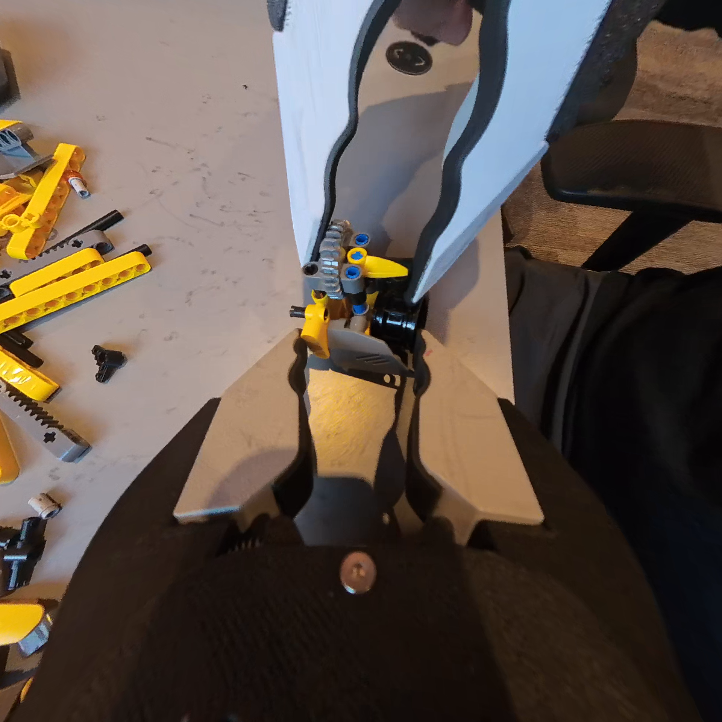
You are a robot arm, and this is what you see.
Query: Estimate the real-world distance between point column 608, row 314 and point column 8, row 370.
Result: Best guess: 385 millimetres.
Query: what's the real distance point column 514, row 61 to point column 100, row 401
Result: Around 195 millimetres, point to point.
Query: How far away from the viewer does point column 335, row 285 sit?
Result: I'd estimate 110 millimetres.
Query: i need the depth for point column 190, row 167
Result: Depth: 178 millimetres.
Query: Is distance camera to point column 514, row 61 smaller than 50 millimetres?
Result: no
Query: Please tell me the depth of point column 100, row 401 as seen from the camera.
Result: I'd say 138 millimetres.
